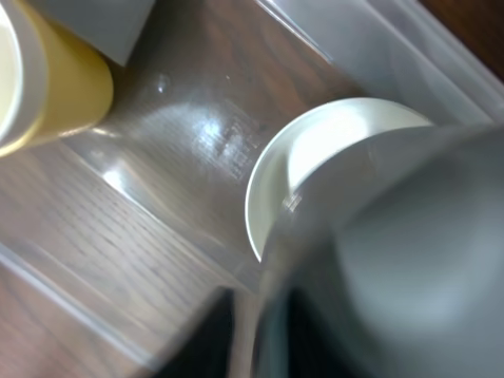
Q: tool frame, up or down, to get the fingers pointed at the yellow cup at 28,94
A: up
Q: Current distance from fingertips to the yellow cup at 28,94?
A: approx. 0.120 m
